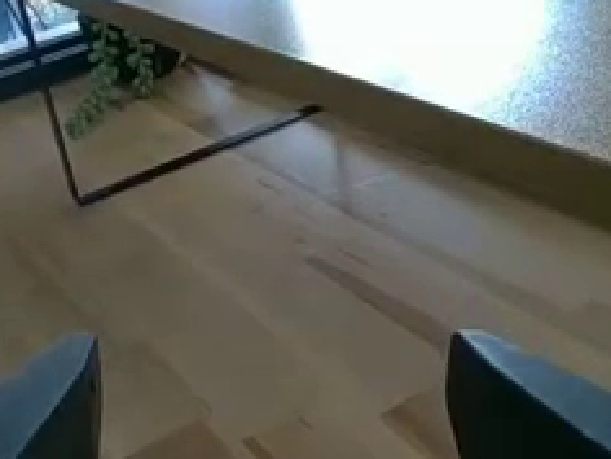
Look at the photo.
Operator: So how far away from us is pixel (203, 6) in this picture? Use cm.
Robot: 30.7 centimeters
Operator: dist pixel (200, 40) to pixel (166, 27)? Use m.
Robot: 0.028 meters
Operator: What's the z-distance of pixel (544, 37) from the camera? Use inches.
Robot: 9.1 inches
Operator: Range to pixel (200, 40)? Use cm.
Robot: 28.4 centimeters
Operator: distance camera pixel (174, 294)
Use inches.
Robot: 16.2 inches
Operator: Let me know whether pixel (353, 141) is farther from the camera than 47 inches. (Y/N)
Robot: N
